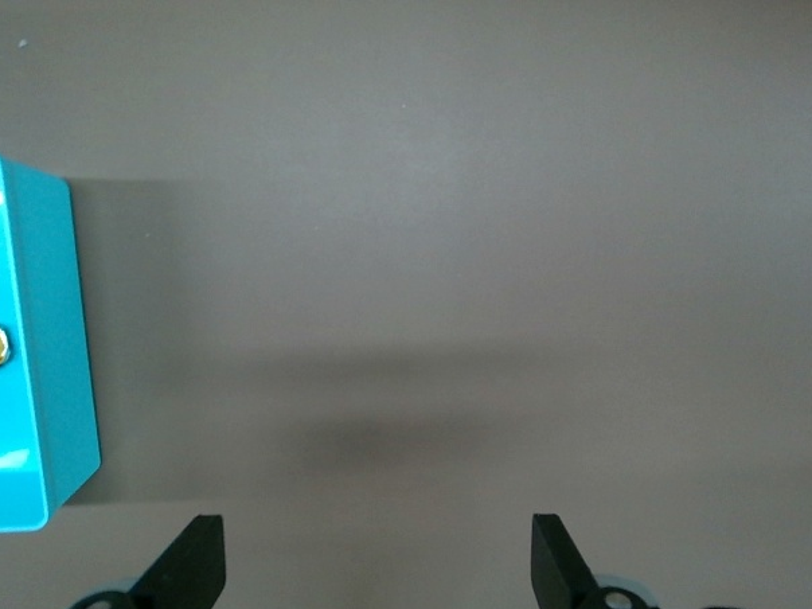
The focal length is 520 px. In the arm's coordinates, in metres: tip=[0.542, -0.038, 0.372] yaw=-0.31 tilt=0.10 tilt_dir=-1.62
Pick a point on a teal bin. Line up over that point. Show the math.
Teal bin: at (39, 456)
Where the gripper would land: (393, 321)
Error right in the picture ≈ -0.305 m
Error up in the picture ≈ -0.094 m
Picture right, in the arm's axes = (cos(yaw), sin(yaw)) = (cos(-0.31), sin(-0.31)) = (0.952, -0.305)
Picture up, in the arm's axes = (-sin(yaw), cos(yaw)) = (0.305, 0.952)
Move = error right × picture right + error up × picture up = -0.305 × (0.952, -0.305) + (-0.094) × (0.305, 0.952) = (-0.319, 0.004) m
Target = tip + move = (0.542, -0.038) + (-0.319, 0.004) = (0.223, -0.034) m
Length of the move = √((-0.319)² + 0.004²) = 0.319 m
Lined up before the move (within 0.02 m)? 0.319 ≥ 0.02, so no
